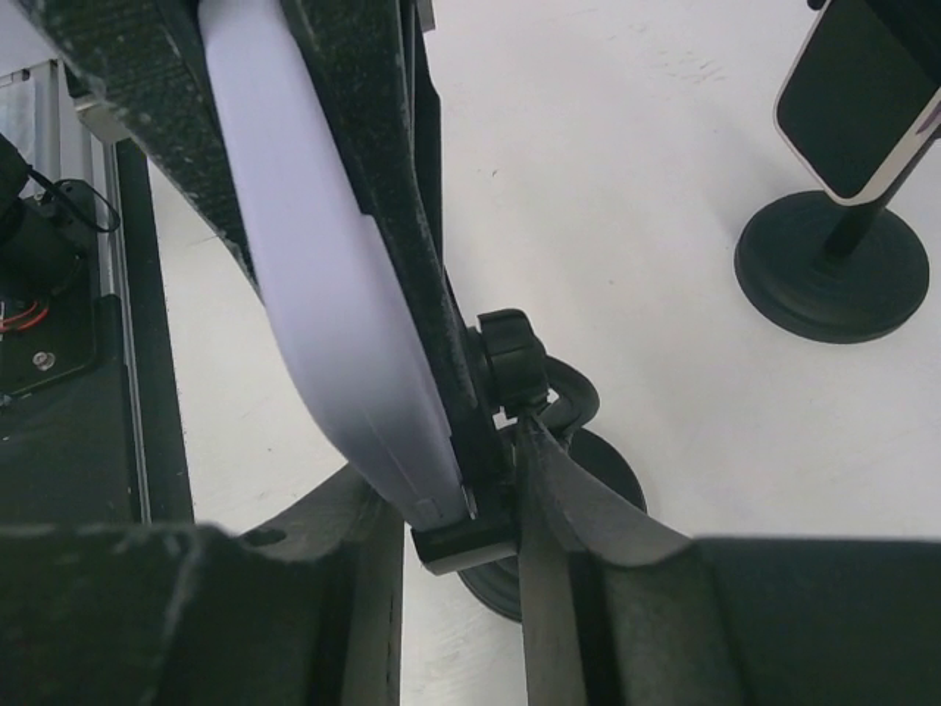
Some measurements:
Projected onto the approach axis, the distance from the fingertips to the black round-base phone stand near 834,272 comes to 18.6 cm.
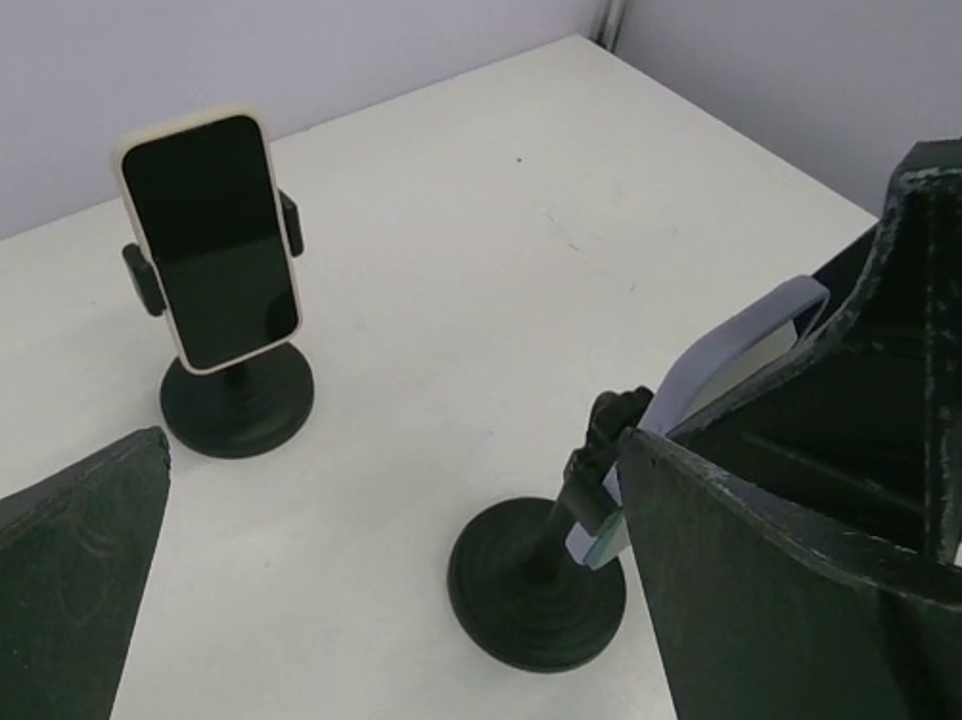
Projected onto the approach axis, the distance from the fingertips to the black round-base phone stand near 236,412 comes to 22.8 cm.
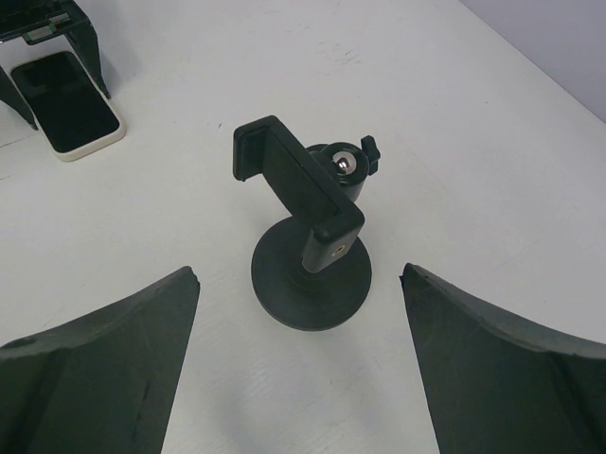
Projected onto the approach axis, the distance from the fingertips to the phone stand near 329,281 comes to 9.7 cm.
